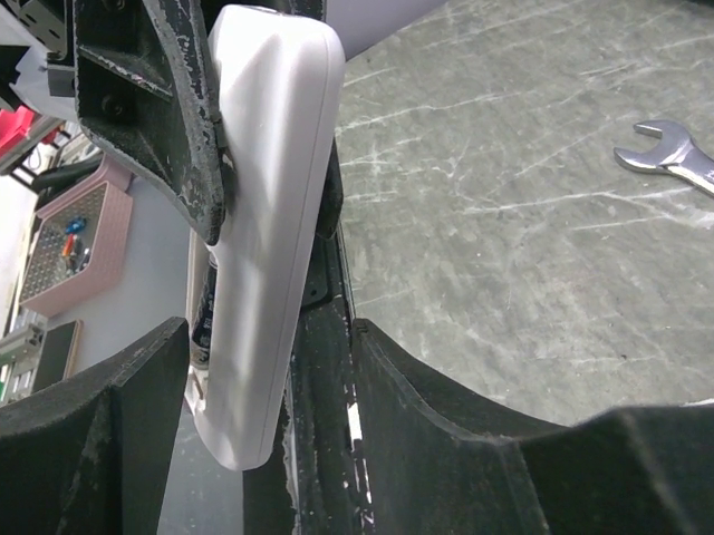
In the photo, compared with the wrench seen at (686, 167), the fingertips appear lower.
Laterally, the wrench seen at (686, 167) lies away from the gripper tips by 29 cm to the right.
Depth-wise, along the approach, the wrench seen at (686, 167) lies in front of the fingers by 19 cm.
